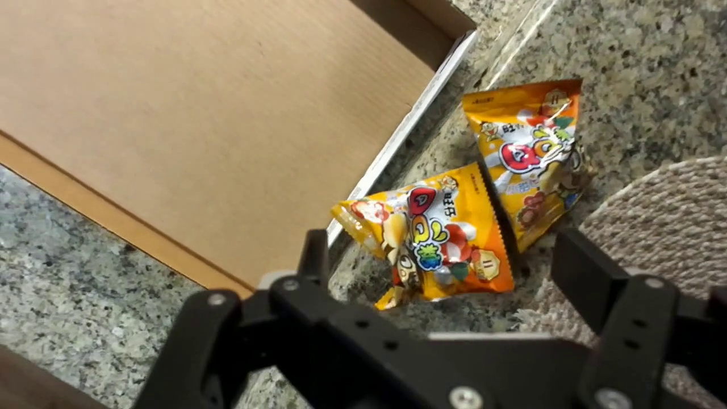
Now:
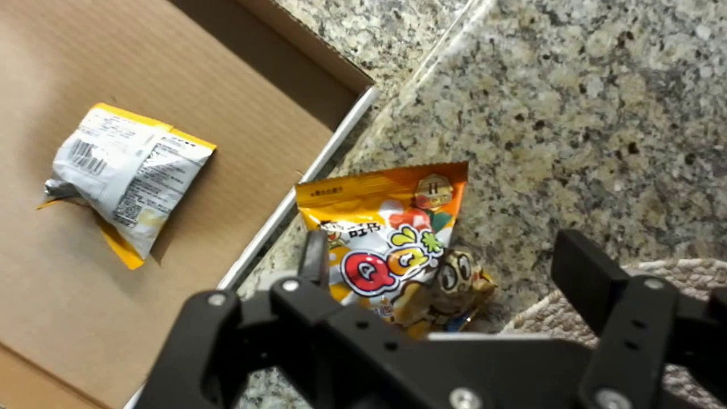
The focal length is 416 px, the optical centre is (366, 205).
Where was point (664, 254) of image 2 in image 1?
[713, 153]
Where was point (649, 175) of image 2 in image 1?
[704, 93]
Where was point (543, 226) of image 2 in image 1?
[628, 131]
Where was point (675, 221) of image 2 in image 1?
[722, 128]
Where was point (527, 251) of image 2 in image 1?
[616, 150]
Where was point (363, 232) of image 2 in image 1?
[512, 128]
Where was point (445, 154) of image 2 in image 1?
[558, 76]
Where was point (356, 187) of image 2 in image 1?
[503, 98]
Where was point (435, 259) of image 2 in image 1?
[568, 145]
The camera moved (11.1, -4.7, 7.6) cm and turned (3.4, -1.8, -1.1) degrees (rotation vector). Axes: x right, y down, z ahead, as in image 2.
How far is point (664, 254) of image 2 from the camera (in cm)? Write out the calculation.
In image 1: (713, 153)
Lens distortion: small
Without the rotation = (713, 153) rotated by (-3.4, 1.8, 1.1) degrees = (735, 184)
Disparity in x = 735 - 664 = 71 px
Pixels from centre = 735 - 366 = 369 px
Depth = (focal length · move right - pixels from centre · move ahead) / disparity = (416 · 11.1 - 369 · 7.6) / 71 = (4617.6 - 2804.4) / 71 = 1813.2 / 71 = 25.5 cm
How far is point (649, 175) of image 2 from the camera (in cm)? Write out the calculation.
In image 1: (704, 93)
Lens distortion: small
Without the rotation = (704, 93) rotated by (-3.4, 1.8, 1.1) degrees = (723, 123)
Disparity in x = 723 - 649 = 74 px
Pixels from centre = 723 - 366 = 357 px
Depth = (focal length · move right - pixels from centre · move ahead) / disparity = (416 · 11.1 - 357 · 7.6) / 74 = (4617.6 - 2713.2) / 74 = 1904.4 / 74 = 25.7 cm
